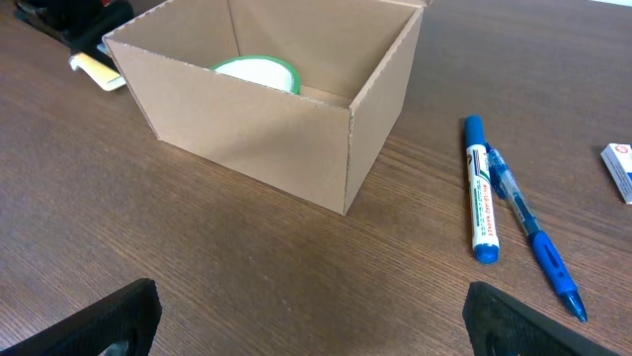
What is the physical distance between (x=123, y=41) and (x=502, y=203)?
0.315 m

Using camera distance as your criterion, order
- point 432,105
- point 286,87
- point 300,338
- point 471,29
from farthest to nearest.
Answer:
point 471,29, point 432,105, point 286,87, point 300,338

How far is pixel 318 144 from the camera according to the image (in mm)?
211

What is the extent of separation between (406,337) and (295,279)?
0.253 ft

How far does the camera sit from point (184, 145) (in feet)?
0.950

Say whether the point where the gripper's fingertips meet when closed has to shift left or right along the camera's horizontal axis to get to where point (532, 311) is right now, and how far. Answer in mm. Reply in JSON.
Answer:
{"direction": "right", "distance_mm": 51}

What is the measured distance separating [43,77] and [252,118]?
13.01 inches

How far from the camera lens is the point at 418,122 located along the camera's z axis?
0.307 meters

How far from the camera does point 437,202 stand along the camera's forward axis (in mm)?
250

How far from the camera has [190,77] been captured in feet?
0.729

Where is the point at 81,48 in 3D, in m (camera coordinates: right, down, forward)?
(-0.217, -0.120, 0.298)

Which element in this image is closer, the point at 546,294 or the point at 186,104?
the point at 546,294

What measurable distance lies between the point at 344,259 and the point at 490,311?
0.145 m

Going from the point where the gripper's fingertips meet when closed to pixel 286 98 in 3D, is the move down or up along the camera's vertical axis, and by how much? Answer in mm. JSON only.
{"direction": "up", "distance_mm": 82}

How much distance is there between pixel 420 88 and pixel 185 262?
0.281m

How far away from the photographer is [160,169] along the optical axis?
0.282 meters

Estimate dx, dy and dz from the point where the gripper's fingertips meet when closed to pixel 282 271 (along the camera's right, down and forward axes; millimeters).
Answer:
(-20, 30, 125)

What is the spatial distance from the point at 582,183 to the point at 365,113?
199mm

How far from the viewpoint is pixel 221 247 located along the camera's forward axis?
0.763 ft

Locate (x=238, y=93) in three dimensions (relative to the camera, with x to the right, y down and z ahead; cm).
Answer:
(-4.9, -5.5, 21.2)

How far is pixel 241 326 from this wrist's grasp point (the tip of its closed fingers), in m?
0.127

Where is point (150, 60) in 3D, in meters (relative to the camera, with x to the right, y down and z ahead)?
(-0.115, -0.082, 0.225)

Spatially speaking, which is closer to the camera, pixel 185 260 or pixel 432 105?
pixel 185 260

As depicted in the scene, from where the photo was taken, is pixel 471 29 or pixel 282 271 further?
pixel 471 29

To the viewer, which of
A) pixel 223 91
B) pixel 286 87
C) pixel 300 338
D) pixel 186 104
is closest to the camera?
pixel 300 338

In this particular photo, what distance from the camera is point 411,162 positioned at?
0.276 metres

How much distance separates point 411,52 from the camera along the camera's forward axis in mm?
256
